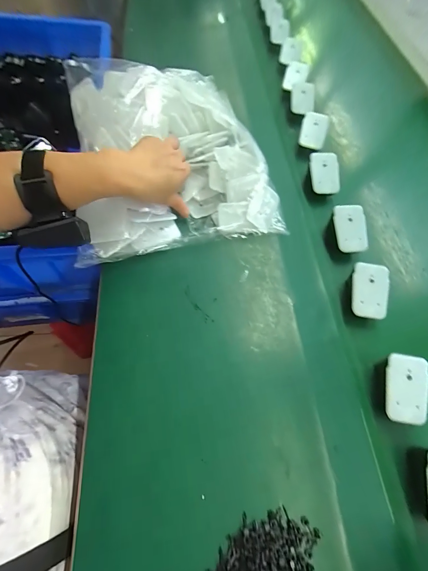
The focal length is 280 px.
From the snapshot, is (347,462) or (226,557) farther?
(347,462)

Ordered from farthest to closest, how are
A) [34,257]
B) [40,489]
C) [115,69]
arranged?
[115,69] > [34,257] > [40,489]

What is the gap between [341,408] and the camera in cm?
32.5

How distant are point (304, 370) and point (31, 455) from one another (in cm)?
31.1

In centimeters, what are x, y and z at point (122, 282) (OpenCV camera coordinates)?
(-11.6, -0.3, 35.7)

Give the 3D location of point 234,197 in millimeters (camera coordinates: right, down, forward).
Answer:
(29, -126, 406)

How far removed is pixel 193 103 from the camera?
0.432m

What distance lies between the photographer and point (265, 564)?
0.250 m

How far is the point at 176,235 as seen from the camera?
15.23 inches

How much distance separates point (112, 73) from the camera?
17.15 inches

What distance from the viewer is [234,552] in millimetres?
253

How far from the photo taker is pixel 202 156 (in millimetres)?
429

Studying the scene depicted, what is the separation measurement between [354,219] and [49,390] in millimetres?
493

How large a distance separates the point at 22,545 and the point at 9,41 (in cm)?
81.9

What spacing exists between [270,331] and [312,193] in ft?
0.774

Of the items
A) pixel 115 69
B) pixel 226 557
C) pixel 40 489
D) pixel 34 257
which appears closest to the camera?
pixel 226 557

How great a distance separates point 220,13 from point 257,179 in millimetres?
608

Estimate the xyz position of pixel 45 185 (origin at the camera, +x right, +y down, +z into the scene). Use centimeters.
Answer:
(-17.1, -10.1, 28.6)

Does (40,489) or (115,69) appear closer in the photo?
(40,489)

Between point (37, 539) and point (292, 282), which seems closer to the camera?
point (37, 539)

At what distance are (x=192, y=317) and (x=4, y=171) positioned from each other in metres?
0.248

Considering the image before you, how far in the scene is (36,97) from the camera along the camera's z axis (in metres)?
0.585

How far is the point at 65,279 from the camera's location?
1.432 feet
